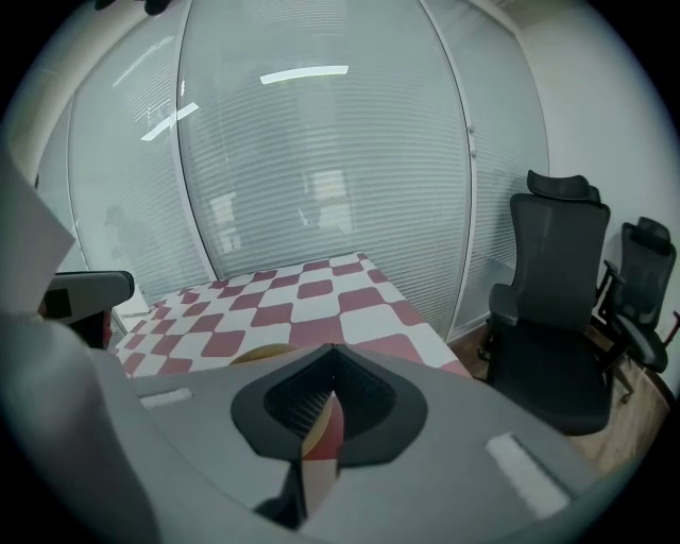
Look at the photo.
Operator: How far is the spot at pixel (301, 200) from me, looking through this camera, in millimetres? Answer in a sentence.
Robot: From the lens, the spot at pixel (301, 200) is about 473mm away.
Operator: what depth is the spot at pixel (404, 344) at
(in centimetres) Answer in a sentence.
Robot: The camera sees the spot at pixel (404, 344) at a depth of 19.0cm.
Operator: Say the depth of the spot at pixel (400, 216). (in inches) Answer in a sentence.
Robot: In camera coordinates, the spot at pixel (400, 216) has a depth of 21.1in.
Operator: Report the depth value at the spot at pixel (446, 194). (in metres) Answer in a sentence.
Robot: From the viewpoint of this photo, the spot at pixel (446, 194) is 0.524m away.
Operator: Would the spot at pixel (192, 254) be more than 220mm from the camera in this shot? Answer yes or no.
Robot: yes
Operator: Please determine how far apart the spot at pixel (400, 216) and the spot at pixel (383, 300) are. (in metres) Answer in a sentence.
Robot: The real-world distance between the spot at pixel (400, 216) and the spot at pixel (383, 300) is approximately 0.376m.
